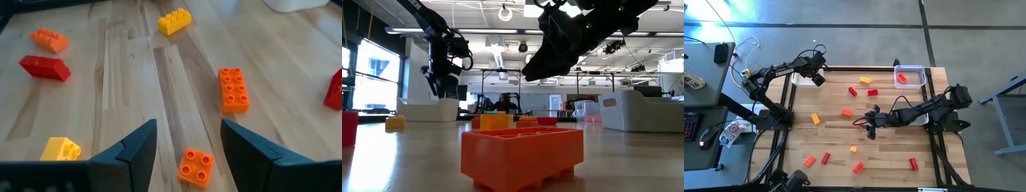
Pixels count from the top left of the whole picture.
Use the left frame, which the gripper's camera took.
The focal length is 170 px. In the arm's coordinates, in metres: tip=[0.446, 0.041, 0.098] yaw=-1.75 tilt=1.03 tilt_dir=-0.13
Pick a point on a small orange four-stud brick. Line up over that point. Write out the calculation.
Small orange four-stud brick: pixel (195, 167)
Where the gripper would land: (191, 166)
Error right in the picture: about 0.004 m
Error up in the picture: about -0.001 m
Picture right, in the arm's axes = (cos(yaw), sin(yaw)) = (cos(-1.75), sin(-1.75)) = (-0.178, -0.984)
Picture up, in the arm's axes = (-sin(yaw), cos(yaw)) = (0.984, -0.178)
Move = error right * picture right + error up * picture up = 0.004 * (-0.178, -0.984) + (-0.001) * (0.984, -0.178) = (-0.002, -0.004) m
Target = tip + move = (0.446, 0.041) + (-0.002, -0.004) = (0.444, 0.037) m
Length of the move = sqrt((-0.002)^2 + (-0.004)^2) = 0.004 m
Lined up before the move (within 0.02 m)? 0.004 < 0.02, so yes
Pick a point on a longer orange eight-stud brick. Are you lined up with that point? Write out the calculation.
Longer orange eight-stud brick: pixel (234, 89)
Where the gripper would land: (191, 166)
Error right in the picture: about 0.063 m
Error up in the picture: about 0.098 m
Picture right, in the arm's axes = (cos(yaw), sin(yaw)) = (cos(-1.75), sin(-1.75)) = (-0.178, -0.984)
Picture up, in the arm's axes = (-sin(yaw), cos(yaw)) = (0.984, -0.178)
Move = error right * picture right + error up * picture up = 0.063 * (-0.178, -0.984) + 0.098 * (0.984, -0.178) = (0.085, -0.079) m
Target = tip + move = (0.446, 0.041) + (0.085, -0.079) = (0.531, -0.038) m
Length of the move = sqrt(0.085^2 + (-0.079)^2) = 0.116 m
Lined up (within 0.02 m)? 0.116 >= 0.02, so no
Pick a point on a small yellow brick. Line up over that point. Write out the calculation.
Small yellow brick: pixel (61, 148)
Where the gripper would land: (191, 166)
Error right in the picture: about -0.136 m
Error up in the picture: about 0.016 m
Picture right, in the arm's axes = (cos(yaw), sin(yaw)) = (cos(-1.75), sin(-1.75)) = (-0.178, -0.984)
Picture up, in the arm's axes = (-sin(yaw), cos(yaw)) = (0.984, -0.178)
Move = error right * picture right + error up * picture up = -0.136 * (-0.178, -0.984) + 0.016 * (0.984, -0.178) = (0.040, 0.131) m
Target = tip + move = (0.446, 0.041) + (0.040, 0.131) = (0.486, 0.172) m
Length of the move = sqrt(0.040^2 + 0.131^2) = 0.137 m
Lined up before the move (within 0.02 m)? 0.137 >= 0.02, so no
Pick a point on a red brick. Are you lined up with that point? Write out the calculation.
Red brick: pixel (45, 67)
Where the gripper would land: (191, 166)
Error right in the picture: about -0.211 m
Error up in the picture: about 0.140 m
Picture right, in the arm's axes = (cos(yaw), sin(yaw)) = (cos(-1.75), sin(-1.75)) = (-0.178, -0.984)
Picture up, in the arm's axes = (-sin(yaw), cos(yaw)) = (0.984, -0.178)
Move = error right * picture right + error up * picture up = -0.211 * (-0.178, -0.984) + 0.140 * (0.984, -0.178) = (0.175, 0.183) m
Target = tip + move = (0.446, 0.041) + (0.175, 0.183) = (0.621, 0.224) m
Length of the move = sqrt(0.175^2 + 0.183^2) = 0.253 m
Lined up (within 0.02 m)? 0.253 >= 0.02, so no
